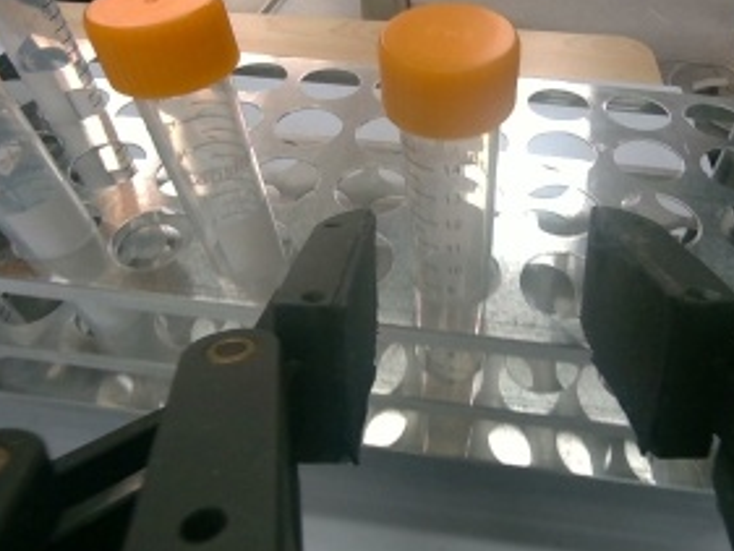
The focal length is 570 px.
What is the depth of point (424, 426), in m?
0.152
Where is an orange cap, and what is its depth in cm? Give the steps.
Pixel: (158, 19)
Endpoints: (101, 57), (225, 16)
Apparent size = sqrt((225 - 101)^2 + (57 - 16)^2) = 131 px
Actual size: about 2.0 cm
Distance from the camera = focal length * actual size / apparent size = 570 * 2.0 / 131 = 8.7 cm
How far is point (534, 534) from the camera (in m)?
0.156
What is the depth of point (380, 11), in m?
1.460
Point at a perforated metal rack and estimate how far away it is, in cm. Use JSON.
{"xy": [670, 155], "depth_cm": 15.7}
